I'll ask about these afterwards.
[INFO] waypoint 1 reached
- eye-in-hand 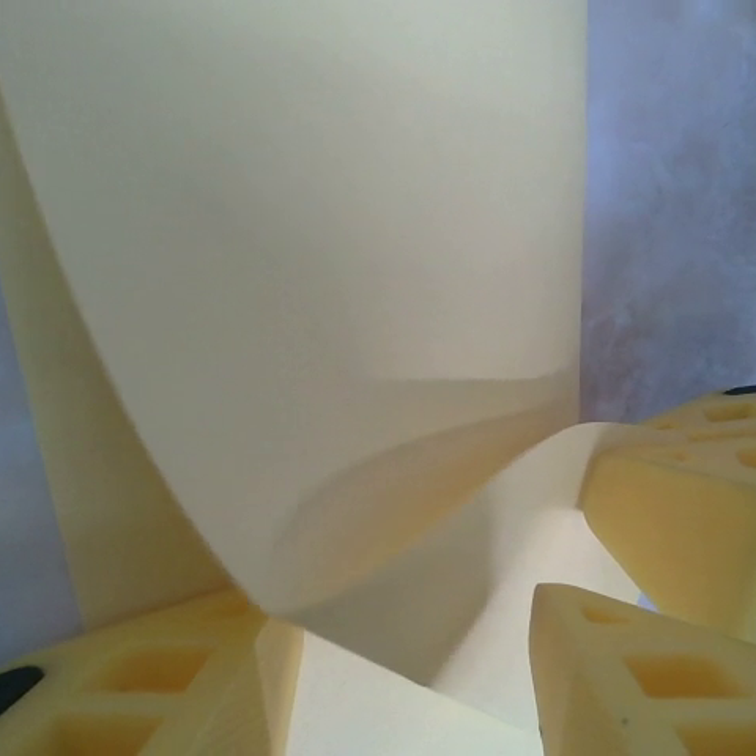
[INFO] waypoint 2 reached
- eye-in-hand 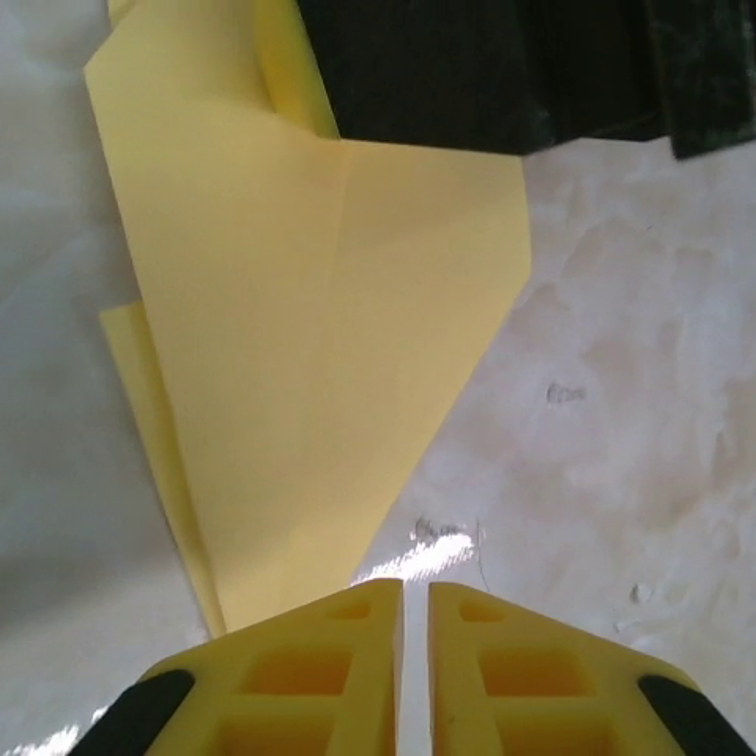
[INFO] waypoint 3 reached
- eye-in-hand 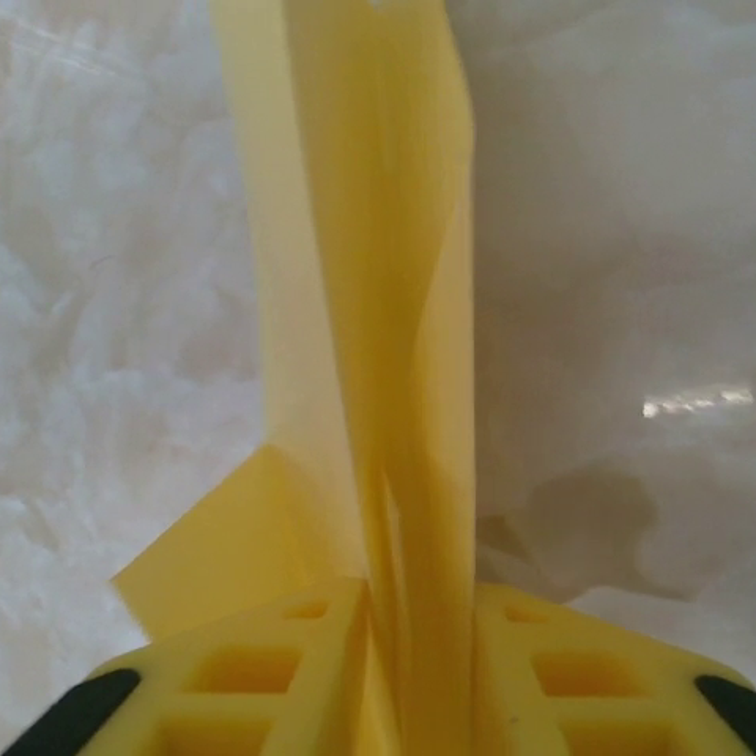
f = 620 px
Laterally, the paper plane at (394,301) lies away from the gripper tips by 0.5 cm left.
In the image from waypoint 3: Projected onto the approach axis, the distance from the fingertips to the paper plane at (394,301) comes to 6.2 cm.
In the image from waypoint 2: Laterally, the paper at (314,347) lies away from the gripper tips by 2.3 cm left.
